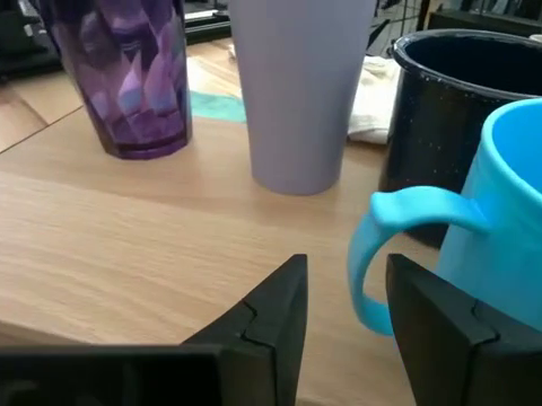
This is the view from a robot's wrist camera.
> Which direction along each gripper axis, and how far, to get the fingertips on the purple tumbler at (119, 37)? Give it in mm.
Move the gripper 118 millimetres left, 72 millimetres up and 120 millimetres forward.
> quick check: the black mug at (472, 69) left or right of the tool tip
Right, I think.
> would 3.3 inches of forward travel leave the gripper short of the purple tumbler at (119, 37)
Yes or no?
Yes
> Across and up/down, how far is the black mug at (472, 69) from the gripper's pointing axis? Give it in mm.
To line the gripper up with the black mug at (472, 69) in its own frame, it should move 80 millimetres right and 55 millimetres up.
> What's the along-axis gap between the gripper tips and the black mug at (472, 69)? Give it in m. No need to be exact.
Approx. 0.14 metres.
